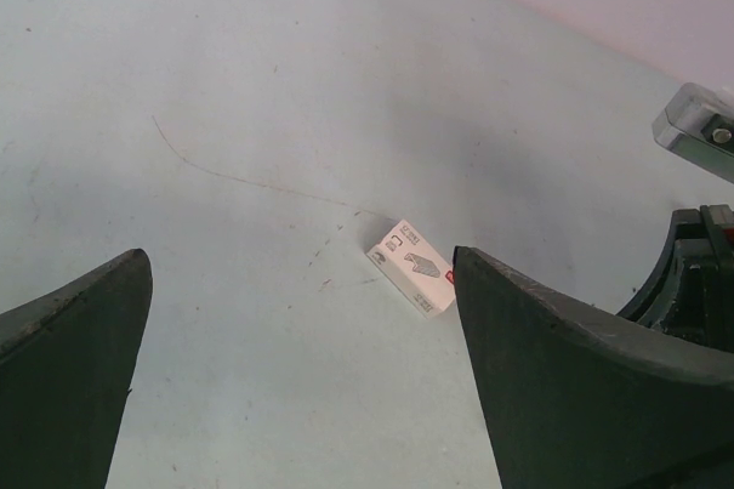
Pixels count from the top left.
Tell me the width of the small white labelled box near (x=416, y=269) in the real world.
~3.2 centimeters
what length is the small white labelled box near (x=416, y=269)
~5.3 centimeters
